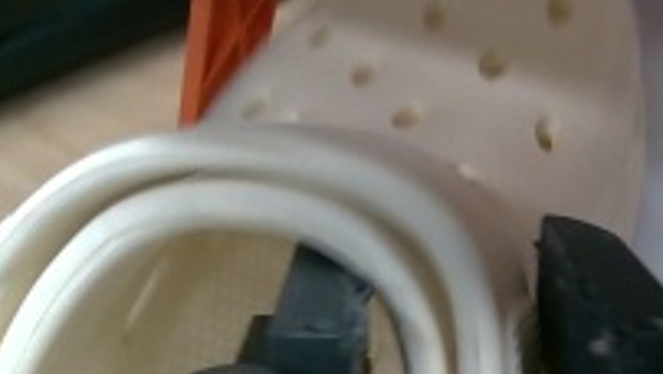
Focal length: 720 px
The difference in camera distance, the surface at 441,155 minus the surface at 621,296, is 6 cm.
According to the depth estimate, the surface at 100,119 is 27 cm from the camera.
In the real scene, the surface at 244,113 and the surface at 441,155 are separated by 5 cm, point to point.
